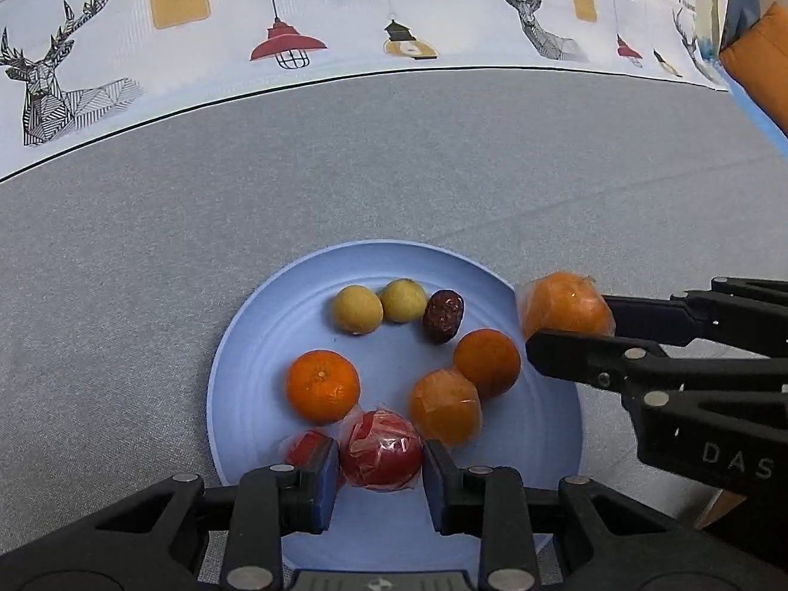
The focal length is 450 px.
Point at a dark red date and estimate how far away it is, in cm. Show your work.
Position in the image: (443, 315)
Opposite edges: (434, 342), (452, 290)
Apparent span = sqrt((452 - 434)^2 + (342 - 290)^2) = 55 px
Real span ≈ 3.2 cm
Depth = focal length * real span / apparent span = 450 * 3.2 / 55 = 26.2 cm
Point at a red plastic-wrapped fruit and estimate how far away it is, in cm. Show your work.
Position in the image: (381, 451)
Opposite edges: (381, 409), (381, 491)
Apparent span = 491 - 409 = 82 px
Real span ≈ 2.9 cm
Depth = focal length * real span / apparent span = 450 * 2.9 / 82 = 15.9 cm
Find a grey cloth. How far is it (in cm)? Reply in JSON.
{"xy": [97, 300], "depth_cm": 23.6}
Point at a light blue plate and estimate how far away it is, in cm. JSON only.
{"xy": [254, 360], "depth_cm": 22.7}
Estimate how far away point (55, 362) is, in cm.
21.2
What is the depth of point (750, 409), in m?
0.08
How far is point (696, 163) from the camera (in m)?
0.46
